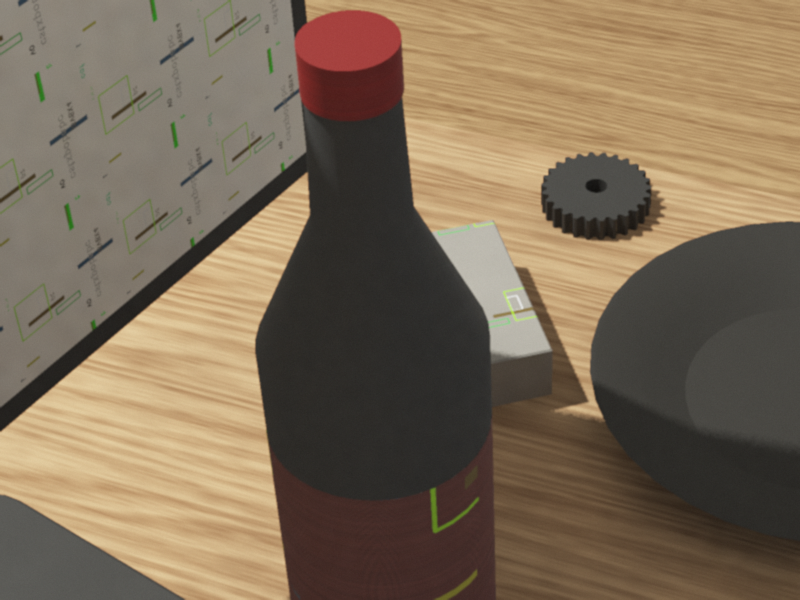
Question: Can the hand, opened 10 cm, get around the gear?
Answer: yes

